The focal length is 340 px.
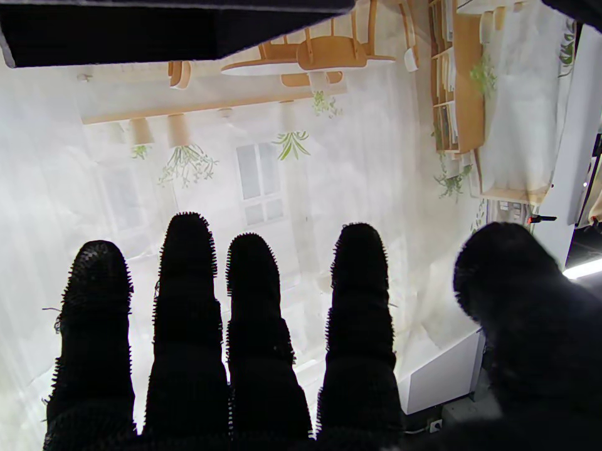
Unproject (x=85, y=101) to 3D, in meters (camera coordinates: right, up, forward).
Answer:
(-0.304, 0.176, 0.452)

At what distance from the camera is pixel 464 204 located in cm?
104.0

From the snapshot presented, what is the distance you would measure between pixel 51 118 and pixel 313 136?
17.38 inches

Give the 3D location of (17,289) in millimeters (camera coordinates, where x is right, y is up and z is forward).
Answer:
(-405, -92, 440)

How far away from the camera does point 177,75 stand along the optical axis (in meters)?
0.52

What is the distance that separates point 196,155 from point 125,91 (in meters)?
0.14

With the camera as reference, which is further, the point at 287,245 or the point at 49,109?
the point at 287,245

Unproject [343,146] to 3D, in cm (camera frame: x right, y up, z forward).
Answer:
(8.6, 16.3, 72.9)

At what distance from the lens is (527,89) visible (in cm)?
115.1

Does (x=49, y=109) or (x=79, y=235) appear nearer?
(x=49, y=109)

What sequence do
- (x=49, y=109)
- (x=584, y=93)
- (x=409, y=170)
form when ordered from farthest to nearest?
(x=584, y=93), (x=409, y=170), (x=49, y=109)

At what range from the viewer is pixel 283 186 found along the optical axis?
65.4 cm

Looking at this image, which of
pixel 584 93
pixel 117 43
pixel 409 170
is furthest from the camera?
pixel 584 93

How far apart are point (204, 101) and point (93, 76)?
0.17 meters

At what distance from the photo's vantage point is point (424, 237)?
942mm

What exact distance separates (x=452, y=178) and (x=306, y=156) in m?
0.50

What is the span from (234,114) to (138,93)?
157 millimetres

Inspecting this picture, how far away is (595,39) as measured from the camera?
1.65m

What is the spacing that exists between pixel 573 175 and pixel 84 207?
2143 millimetres

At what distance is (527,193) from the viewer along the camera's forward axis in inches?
50.29

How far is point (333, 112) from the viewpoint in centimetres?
70.0

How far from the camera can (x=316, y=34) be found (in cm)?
65.4

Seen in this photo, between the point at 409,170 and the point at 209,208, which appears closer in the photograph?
the point at 209,208
